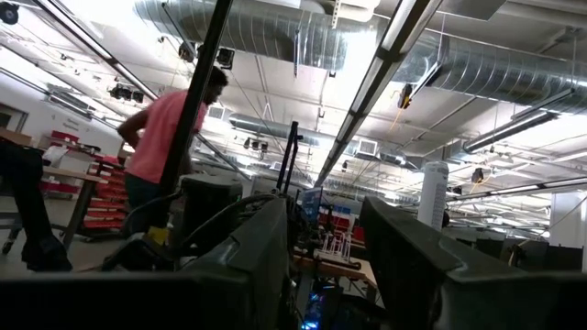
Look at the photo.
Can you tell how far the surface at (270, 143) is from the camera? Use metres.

5.88 m from the camera.

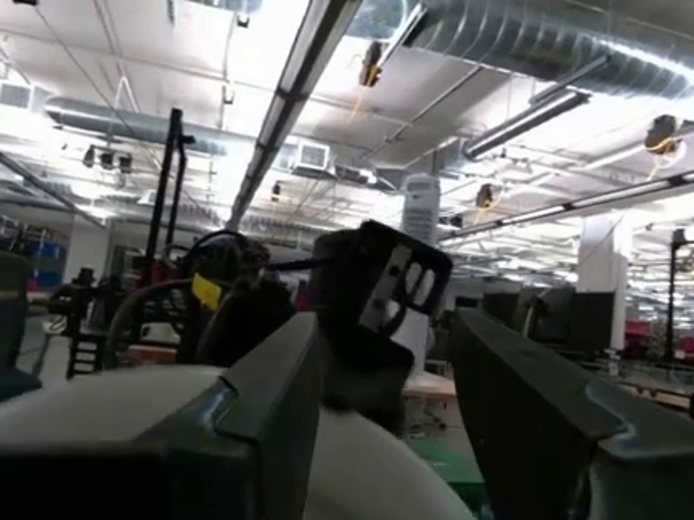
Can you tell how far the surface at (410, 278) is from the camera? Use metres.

0.29 m from the camera.

